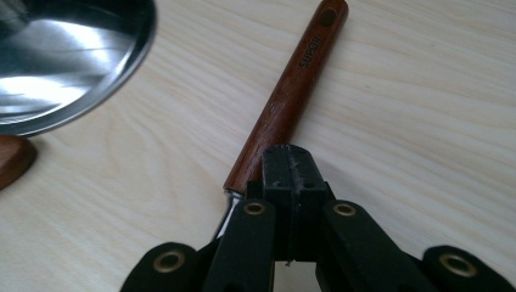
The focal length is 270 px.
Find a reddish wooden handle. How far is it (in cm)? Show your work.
Position in the image: (292, 96)
Endpoints: (274, 88), (305, 104)
Span in pixels = √((305 - 274)² + (104 - 88)²) = 35 px
True span ≈ 1.8 cm
Depth = focal length · true span / span in pixels = 270 · 1.8 / 35 = 13.9 cm
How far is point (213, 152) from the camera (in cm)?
13.1
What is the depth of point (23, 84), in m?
0.152
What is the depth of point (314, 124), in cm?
13.4
